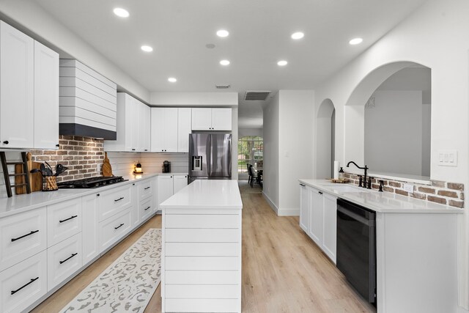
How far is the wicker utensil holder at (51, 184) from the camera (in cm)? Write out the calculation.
Edge pixels: (50, 175), (50, 191)
Physical size ≈ 16.4 cm
Apparent size = 191 - 175 = 16 px
Focal length ≈ 220 px
Distance from the camera = focal length × physical size / apparent size = 220 × 16.4 / 16 = 225.5 cm
